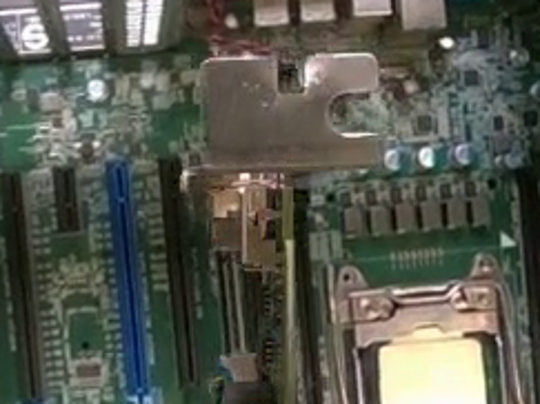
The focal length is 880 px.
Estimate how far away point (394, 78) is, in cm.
34.5
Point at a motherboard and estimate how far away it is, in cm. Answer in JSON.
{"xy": [36, 320], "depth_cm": 33.8}
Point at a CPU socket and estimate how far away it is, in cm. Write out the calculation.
Position in the image: (423, 354)
Edge pixels: (338, 395), (516, 372)
Size in pixels = √((516 - 338)² + (395 - 372)²) = 179 px
True size ≈ 7.3 cm
Depth = focal length × true size / size in pixels = 880 × 7.3 / 179 = 35.9 cm
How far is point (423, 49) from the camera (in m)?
0.347
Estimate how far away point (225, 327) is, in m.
0.345
